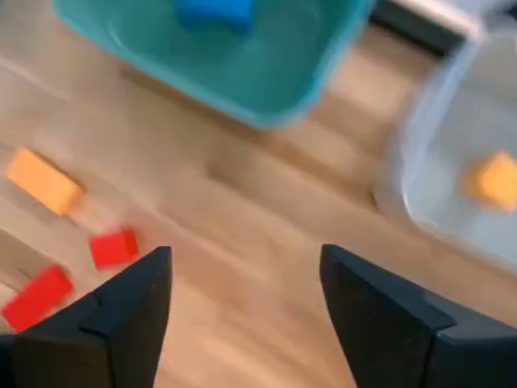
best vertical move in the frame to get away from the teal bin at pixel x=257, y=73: down
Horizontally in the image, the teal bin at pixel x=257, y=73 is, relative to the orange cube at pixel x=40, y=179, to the right.
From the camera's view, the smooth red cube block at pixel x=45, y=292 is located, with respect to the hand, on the left.
